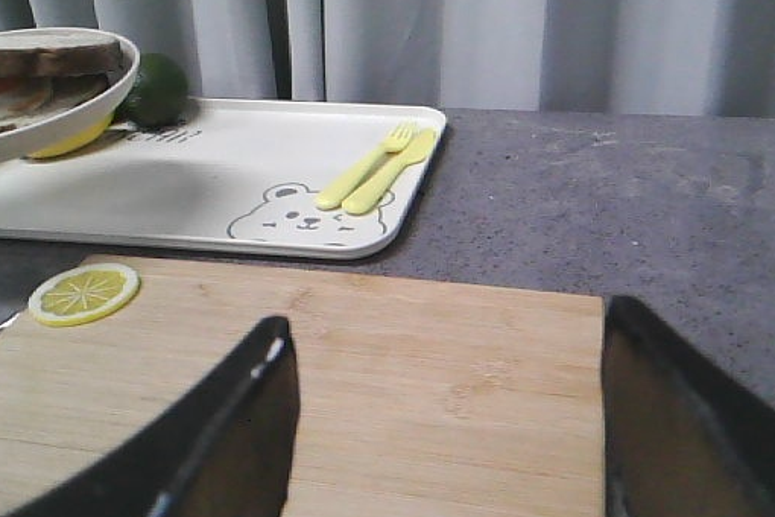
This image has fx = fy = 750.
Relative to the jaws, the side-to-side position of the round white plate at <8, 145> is 24.6 centimetres to the left.
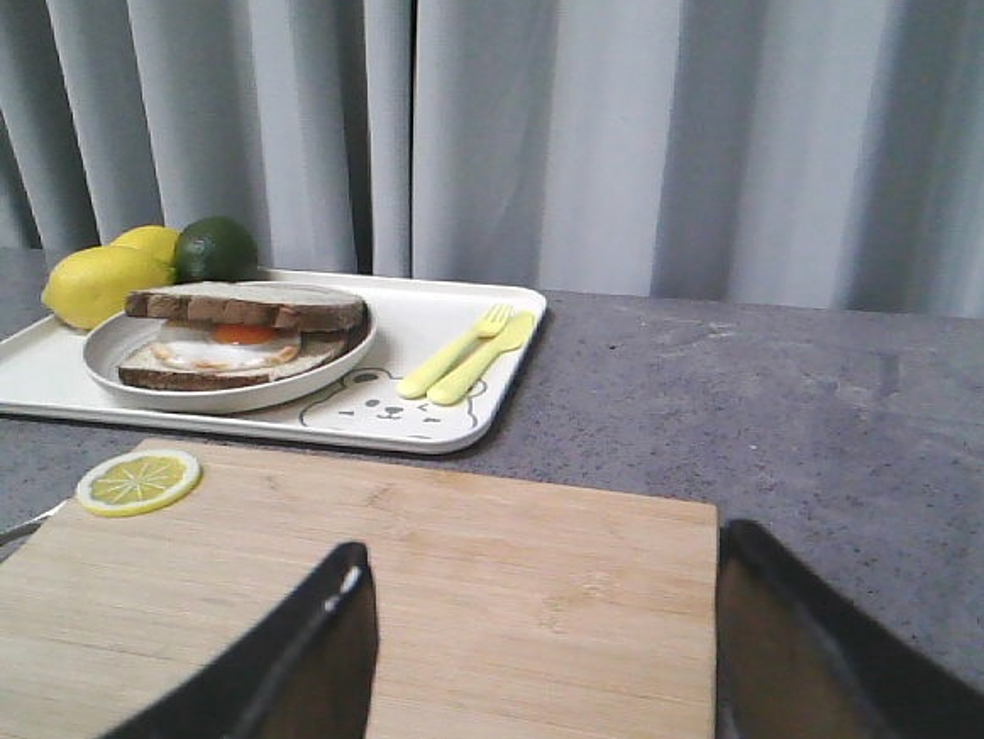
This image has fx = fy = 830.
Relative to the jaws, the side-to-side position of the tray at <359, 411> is 12.1 centimetres to the left.
